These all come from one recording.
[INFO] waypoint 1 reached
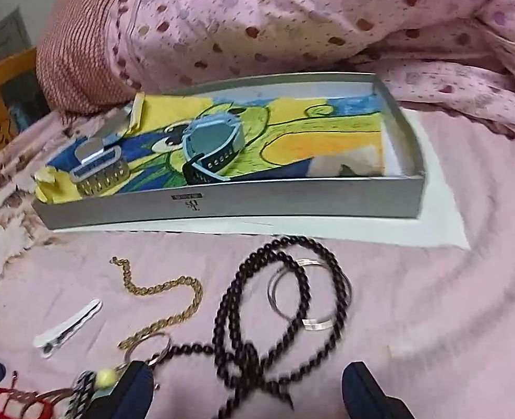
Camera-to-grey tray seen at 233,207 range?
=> 23.1 cm
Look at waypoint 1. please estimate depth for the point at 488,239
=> 17.5 cm
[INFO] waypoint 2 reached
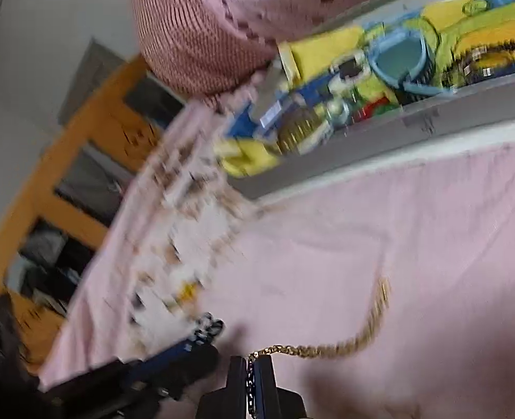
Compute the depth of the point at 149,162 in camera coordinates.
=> 60.4 cm
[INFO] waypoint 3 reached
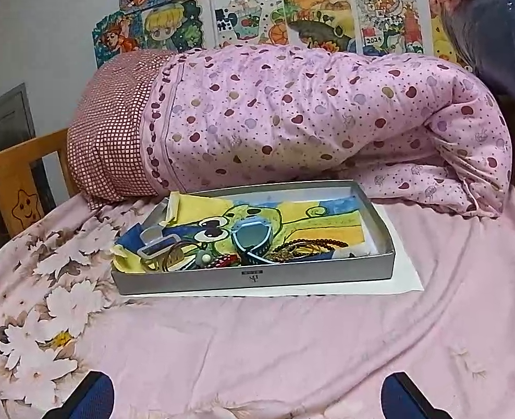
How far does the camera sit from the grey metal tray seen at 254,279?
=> 35.7 cm
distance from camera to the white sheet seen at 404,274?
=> 35.3 cm
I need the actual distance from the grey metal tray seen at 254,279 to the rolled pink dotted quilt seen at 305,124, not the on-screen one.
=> 28.5 cm
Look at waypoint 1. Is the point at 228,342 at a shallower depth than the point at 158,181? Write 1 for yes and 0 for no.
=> 1
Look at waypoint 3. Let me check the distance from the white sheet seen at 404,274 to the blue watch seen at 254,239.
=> 20.2 cm
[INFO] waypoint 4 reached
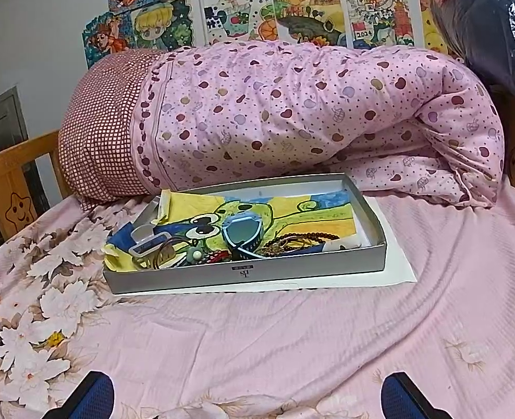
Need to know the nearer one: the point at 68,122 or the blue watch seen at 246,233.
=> The blue watch seen at 246,233
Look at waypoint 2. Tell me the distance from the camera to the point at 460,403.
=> 9.1 cm
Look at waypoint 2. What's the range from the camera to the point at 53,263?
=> 174.7 cm
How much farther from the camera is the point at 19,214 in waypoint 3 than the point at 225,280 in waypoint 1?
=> 40.7 cm
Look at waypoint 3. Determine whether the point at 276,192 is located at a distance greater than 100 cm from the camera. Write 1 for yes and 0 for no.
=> 0
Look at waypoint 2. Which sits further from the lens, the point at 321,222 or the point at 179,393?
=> The point at 321,222
